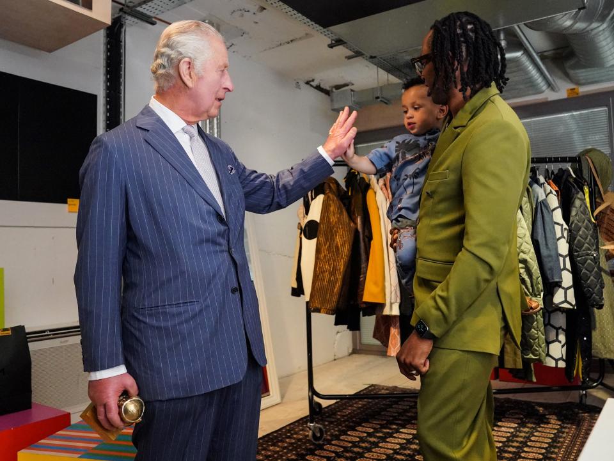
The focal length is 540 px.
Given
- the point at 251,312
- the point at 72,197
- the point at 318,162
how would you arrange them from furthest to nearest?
1. the point at 72,197
2. the point at 318,162
3. the point at 251,312

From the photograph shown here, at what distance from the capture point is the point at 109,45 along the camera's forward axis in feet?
10.8

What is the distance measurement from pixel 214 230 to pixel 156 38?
8.96 feet

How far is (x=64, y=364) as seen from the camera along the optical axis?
9.48 ft

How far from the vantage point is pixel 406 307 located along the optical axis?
2.66 metres

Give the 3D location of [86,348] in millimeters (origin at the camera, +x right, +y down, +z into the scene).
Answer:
(-519, 276, 1260)

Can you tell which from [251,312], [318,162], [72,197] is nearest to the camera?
[251,312]

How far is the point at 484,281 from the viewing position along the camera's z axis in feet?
4.10

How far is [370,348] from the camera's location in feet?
18.2

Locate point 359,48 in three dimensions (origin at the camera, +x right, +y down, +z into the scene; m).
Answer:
(0.35, -1.21, 3.56)

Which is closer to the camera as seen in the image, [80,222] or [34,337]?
[80,222]

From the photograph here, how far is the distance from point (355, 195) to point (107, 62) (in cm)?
174

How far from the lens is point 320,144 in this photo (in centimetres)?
542

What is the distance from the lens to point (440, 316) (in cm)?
125

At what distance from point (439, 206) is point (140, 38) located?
2.86 meters

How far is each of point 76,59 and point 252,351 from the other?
2.48 m

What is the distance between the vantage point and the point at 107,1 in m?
2.60

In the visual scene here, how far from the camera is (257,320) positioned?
4.86 ft

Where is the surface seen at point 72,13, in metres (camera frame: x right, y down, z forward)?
(-1.08, -1.00, 2.47)

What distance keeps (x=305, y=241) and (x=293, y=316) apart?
76.0 inches

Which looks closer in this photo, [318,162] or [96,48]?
[318,162]

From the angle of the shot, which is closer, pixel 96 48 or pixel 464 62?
pixel 464 62

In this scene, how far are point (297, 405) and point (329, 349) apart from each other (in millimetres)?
1555
